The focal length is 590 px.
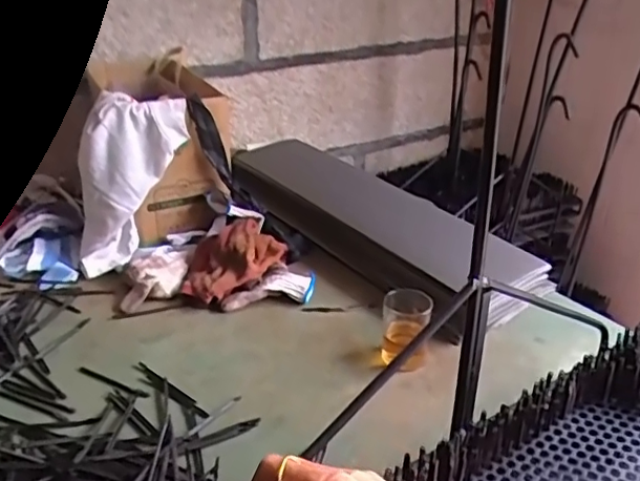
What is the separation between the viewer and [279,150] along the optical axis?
1052 mm

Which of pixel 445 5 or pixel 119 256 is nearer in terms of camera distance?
pixel 119 256

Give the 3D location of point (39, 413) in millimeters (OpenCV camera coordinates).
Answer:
(-308, 189, 652)

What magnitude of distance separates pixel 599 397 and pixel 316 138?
3.773 feet

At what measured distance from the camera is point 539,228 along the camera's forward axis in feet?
4.610

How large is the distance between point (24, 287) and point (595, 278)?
1399 mm

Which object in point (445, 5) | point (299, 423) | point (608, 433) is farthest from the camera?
point (445, 5)

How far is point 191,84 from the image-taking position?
1059 millimetres

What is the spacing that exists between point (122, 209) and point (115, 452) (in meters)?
0.404

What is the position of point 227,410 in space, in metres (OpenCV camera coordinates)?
(-0.103, 0.187, 0.656)

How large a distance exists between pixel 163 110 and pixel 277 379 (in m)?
0.435

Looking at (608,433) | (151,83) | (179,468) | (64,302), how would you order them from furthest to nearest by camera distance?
(151,83) → (64,302) → (179,468) → (608,433)

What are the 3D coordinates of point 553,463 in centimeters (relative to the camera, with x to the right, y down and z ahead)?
(18.2, 17.4, 46.4)

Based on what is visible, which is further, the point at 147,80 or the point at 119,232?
the point at 147,80

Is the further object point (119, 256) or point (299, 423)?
point (119, 256)

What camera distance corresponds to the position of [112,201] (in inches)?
34.89

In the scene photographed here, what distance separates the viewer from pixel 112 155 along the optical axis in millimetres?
869

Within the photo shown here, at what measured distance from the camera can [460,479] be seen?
451 mm

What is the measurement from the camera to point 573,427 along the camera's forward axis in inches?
19.54

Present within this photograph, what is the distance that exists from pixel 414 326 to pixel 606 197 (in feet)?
2.543

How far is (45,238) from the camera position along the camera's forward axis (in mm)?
952

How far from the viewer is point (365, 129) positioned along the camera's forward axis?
5.256 feet

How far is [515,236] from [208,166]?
0.783 m
